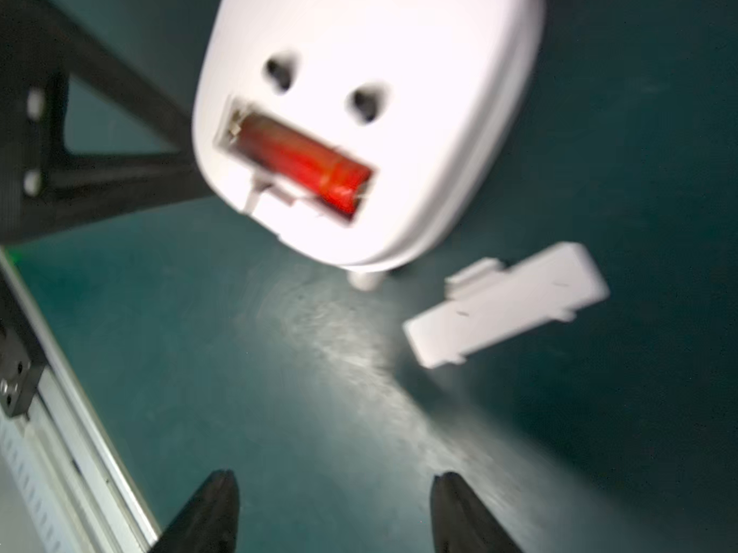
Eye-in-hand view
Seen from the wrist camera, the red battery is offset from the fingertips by 1 cm to the left.
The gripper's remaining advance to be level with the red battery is 5 cm.
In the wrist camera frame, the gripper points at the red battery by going up.
